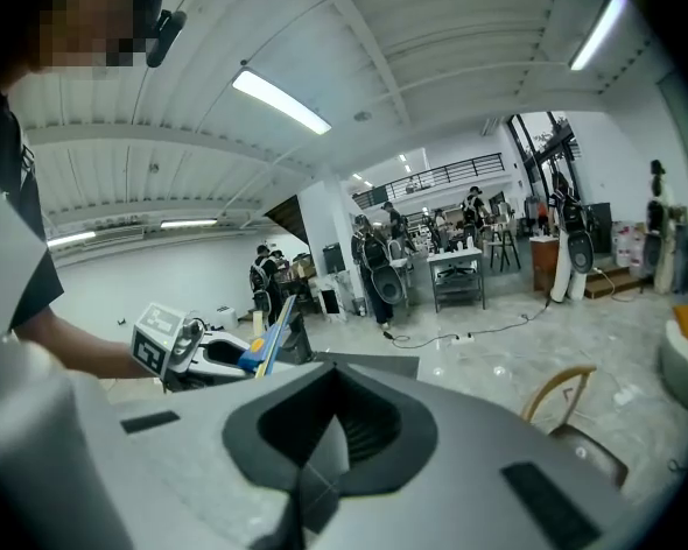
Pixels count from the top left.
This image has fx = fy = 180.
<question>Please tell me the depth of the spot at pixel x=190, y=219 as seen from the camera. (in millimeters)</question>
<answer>2586</answer>
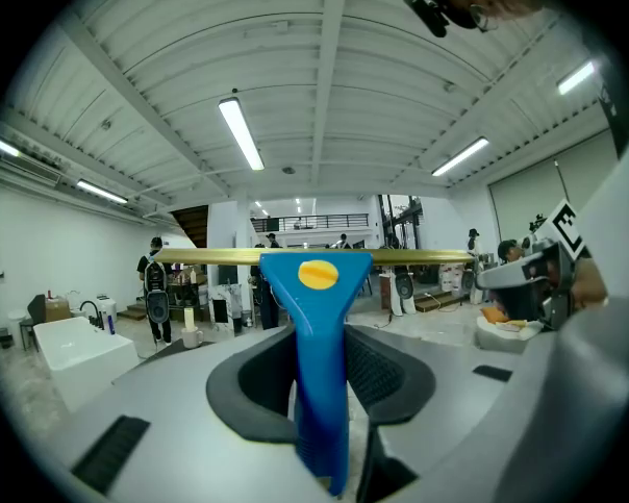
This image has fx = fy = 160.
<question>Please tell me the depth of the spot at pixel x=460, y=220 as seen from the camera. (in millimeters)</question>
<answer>3227</answer>
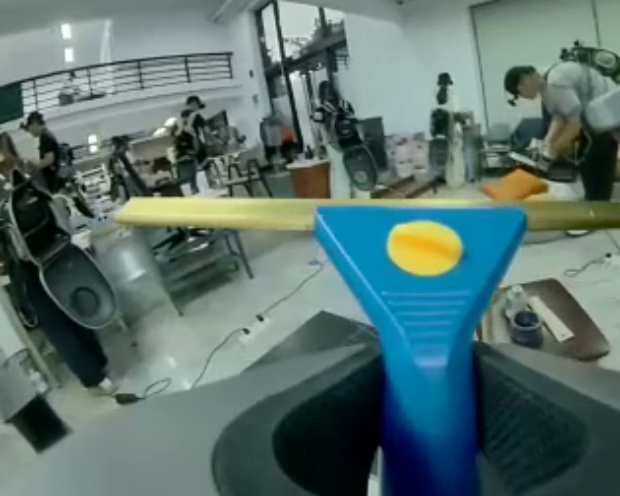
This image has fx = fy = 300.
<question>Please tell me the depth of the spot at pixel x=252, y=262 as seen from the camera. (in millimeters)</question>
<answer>2903</answer>
